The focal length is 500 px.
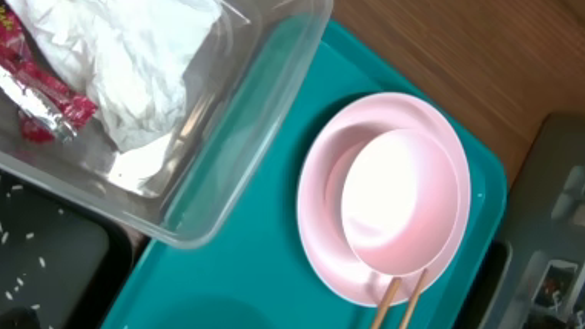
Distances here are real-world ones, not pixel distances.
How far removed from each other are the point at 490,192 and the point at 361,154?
0.177m

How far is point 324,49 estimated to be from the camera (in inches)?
16.57

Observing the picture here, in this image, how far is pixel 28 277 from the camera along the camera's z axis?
13.03 inches

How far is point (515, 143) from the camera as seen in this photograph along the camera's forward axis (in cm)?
53.5

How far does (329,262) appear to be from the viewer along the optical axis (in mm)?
428

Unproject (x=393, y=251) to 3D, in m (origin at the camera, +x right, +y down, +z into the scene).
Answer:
(0.092, 0.079, 0.457)

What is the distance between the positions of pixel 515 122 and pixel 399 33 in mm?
174

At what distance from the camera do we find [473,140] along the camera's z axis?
491mm

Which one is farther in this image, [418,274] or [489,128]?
[489,128]

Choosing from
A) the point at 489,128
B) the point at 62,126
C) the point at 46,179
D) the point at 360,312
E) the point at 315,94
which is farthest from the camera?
the point at 489,128

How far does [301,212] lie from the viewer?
0.404 meters

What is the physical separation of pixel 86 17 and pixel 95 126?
2.86 inches

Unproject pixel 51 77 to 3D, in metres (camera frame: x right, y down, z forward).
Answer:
(-0.149, -0.054, 0.303)

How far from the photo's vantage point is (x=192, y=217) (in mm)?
308

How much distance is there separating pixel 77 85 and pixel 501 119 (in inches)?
16.31

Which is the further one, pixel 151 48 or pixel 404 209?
pixel 404 209

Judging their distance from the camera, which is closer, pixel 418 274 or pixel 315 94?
pixel 315 94

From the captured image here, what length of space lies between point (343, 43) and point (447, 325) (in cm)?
28.9

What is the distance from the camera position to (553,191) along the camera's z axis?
48.0 centimetres

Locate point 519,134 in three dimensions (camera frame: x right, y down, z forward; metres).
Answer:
(0.244, -0.032, 0.538)

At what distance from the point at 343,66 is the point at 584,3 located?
1.017ft

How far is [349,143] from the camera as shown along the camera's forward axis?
1.407 feet

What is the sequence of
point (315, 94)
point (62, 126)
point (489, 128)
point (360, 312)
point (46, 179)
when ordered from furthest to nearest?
point (489, 128), point (360, 312), point (315, 94), point (62, 126), point (46, 179)
